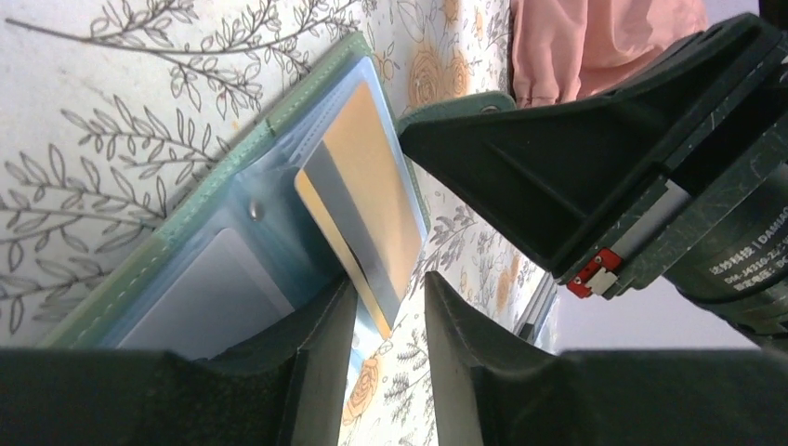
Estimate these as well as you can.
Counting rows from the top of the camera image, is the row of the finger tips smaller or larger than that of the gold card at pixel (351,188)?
Larger.

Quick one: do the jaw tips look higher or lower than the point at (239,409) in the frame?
Higher.

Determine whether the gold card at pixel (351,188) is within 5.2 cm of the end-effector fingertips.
Yes.

